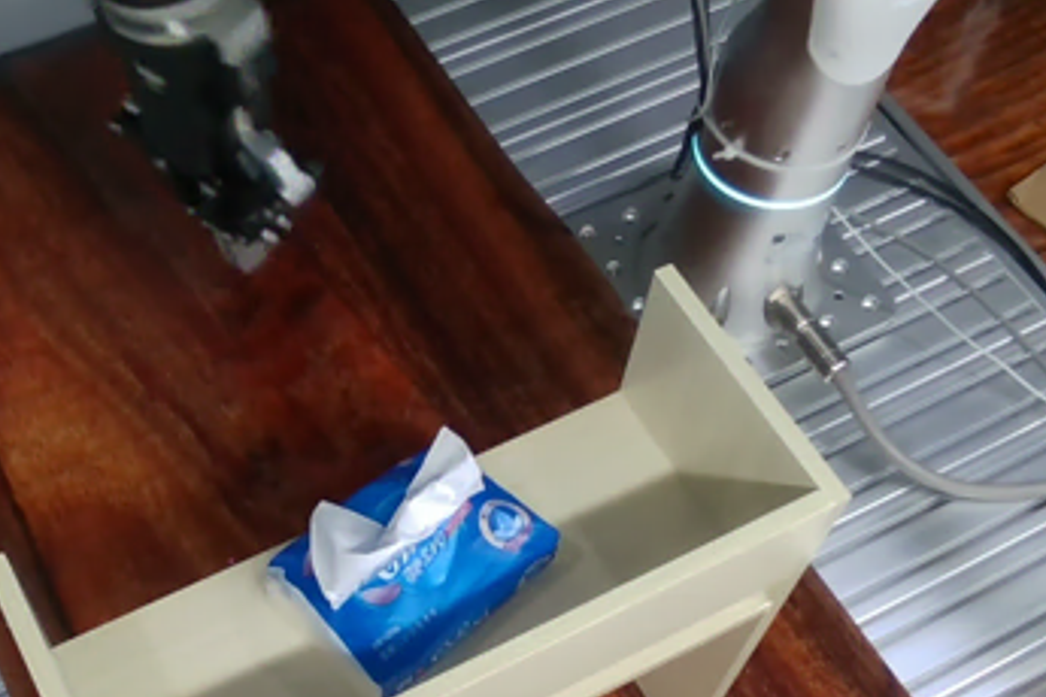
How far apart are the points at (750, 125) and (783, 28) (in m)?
0.087
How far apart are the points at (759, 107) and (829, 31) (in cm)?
9.5
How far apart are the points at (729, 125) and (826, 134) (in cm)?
7.1
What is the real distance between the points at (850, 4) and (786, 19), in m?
0.058
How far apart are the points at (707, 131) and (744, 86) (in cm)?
6.6
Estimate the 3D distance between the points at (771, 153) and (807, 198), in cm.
6.2
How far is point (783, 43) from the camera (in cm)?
95.3
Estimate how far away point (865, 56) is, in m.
0.944
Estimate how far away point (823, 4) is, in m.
0.894
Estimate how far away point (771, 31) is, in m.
0.958
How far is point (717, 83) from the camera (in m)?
1.036
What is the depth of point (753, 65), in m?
0.987
